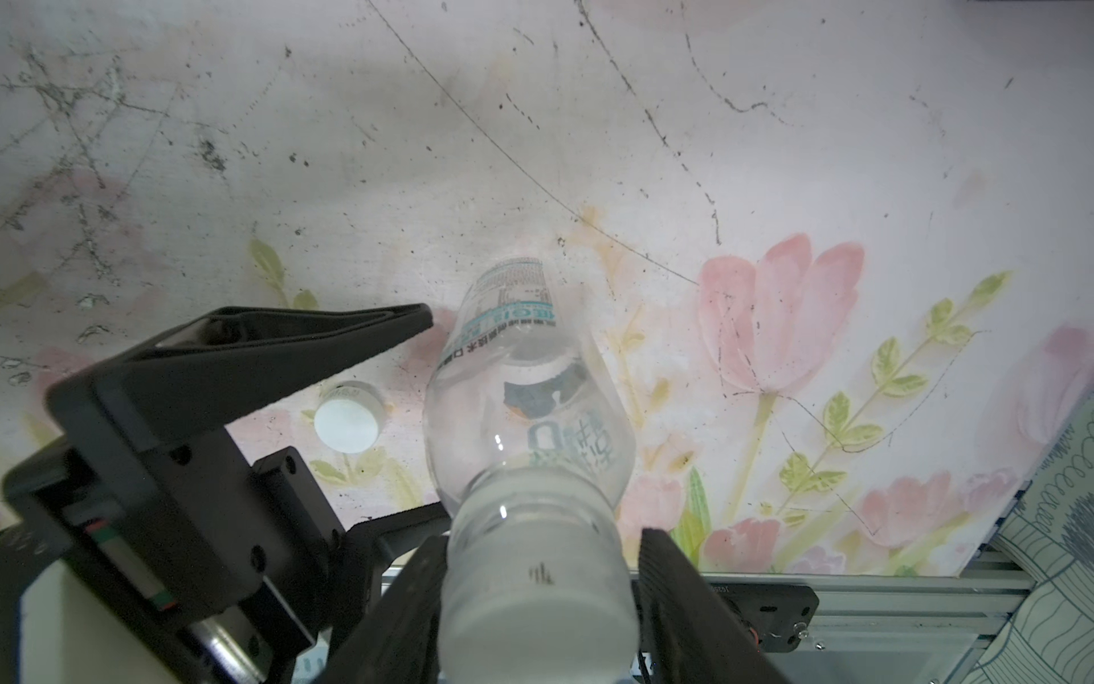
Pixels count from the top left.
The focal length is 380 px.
<question>Which side of the white cap at (351,409) is the shorter bottle at (518,571) on, right or left?</question>
<answer>right</answer>
<question>Sliding the shorter bottle at (518,571) away from the white cap at (351,409)? Push it left or right, as the camera sees it?</question>
<answer>right</answer>
